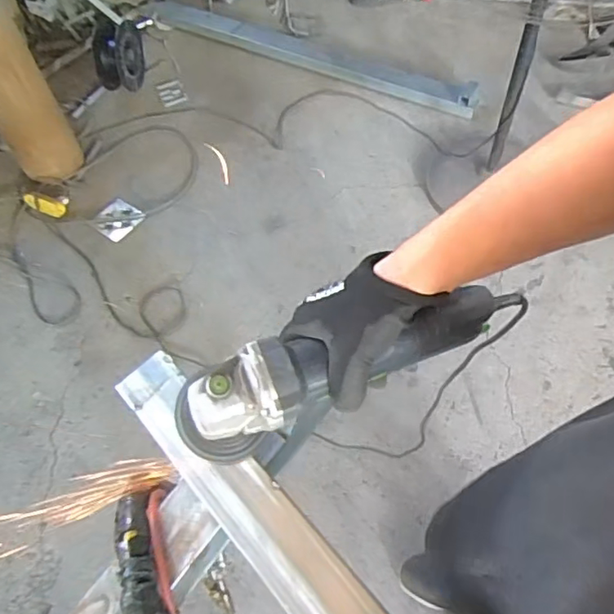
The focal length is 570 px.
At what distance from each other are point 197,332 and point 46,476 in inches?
19.37

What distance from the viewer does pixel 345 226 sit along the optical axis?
1686 mm

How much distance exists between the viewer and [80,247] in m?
1.693

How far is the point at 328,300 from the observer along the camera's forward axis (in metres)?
0.460

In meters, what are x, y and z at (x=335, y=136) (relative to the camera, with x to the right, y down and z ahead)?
(0.097, -0.572, 1.903)

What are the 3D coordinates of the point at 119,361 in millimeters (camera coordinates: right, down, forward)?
(-492, 143, 1487)

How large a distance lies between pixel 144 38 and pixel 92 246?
0.870 metres

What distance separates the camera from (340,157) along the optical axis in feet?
6.062

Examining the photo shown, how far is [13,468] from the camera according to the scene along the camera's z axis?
4.439 feet

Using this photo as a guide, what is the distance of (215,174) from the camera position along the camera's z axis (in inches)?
72.28

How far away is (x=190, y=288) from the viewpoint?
159.1cm

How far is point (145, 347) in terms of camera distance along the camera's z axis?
1511 millimetres

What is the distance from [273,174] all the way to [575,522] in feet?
5.333

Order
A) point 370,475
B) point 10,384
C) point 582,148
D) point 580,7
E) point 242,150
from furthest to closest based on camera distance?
point 580,7, point 242,150, point 10,384, point 370,475, point 582,148

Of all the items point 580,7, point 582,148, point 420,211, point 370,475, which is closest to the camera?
point 582,148

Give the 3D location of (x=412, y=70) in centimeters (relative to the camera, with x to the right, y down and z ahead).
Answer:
(37.1, -82.9, 198.5)

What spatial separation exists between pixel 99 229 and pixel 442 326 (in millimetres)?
1485

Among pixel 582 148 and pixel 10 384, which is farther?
pixel 10 384

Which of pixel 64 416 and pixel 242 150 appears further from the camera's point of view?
pixel 242 150

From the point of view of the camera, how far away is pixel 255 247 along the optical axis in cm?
169.6

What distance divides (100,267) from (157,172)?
1.315ft

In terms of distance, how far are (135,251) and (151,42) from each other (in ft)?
2.854

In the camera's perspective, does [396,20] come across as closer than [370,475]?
No
